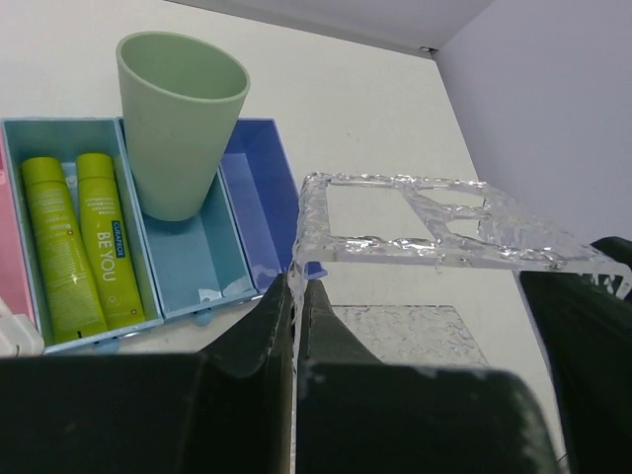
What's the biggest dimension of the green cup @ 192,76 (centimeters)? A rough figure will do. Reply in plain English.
I'd put the green cup @ 192,76 at 14 centimeters.
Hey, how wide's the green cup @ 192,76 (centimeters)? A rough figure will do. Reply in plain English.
Best guess: 8 centimeters.
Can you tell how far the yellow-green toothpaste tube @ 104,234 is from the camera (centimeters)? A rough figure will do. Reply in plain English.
32 centimeters, roughly.
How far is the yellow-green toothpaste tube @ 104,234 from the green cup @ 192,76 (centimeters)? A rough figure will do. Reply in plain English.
My estimate is 15 centimeters.
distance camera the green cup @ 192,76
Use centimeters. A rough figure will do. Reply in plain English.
It's about 30 centimeters away.
